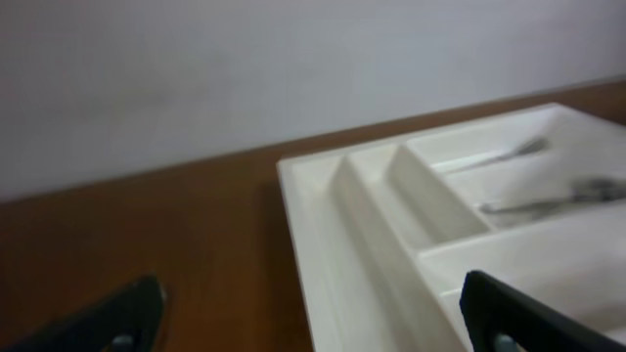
**Question:** What's the straight distance from pixel column 167, row 63 over to pixel column 568, row 279 (cm)?
**Answer:** 60.4 centimetres

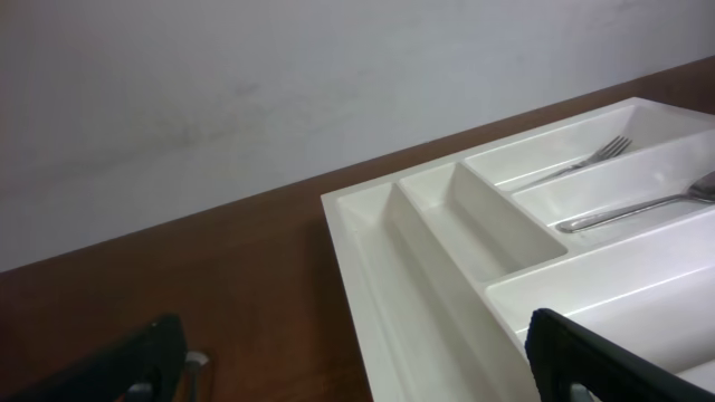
**Question:** What's the straight distance from pixel column 622, row 63 over to pixel column 153, row 94 (cm)?
**Answer:** 79.2 centimetres

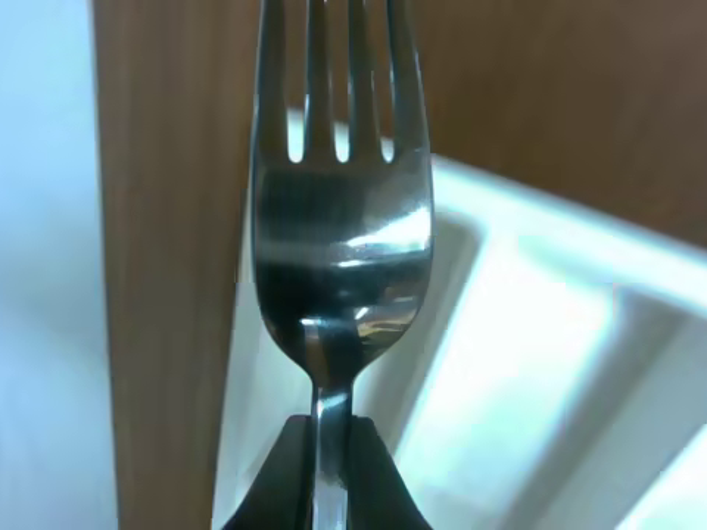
**Question:** What's the straight distance from pixel column 243, row 284 over to pixel column 184, row 108 (cm)?
**Answer:** 12.6 centimetres

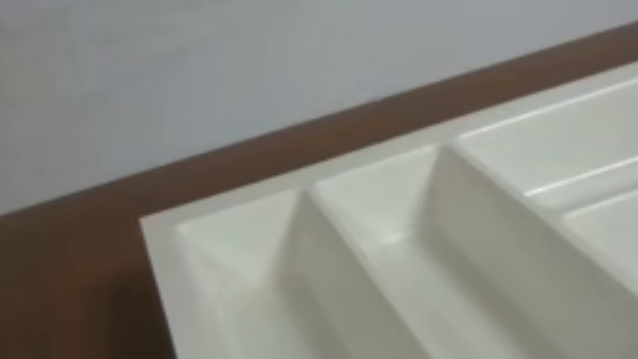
**Question:** What's the straight distance from pixel column 55, row 23 over to pixel column 574, row 276 (cm)?
**Answer:** 38.6 centimetres

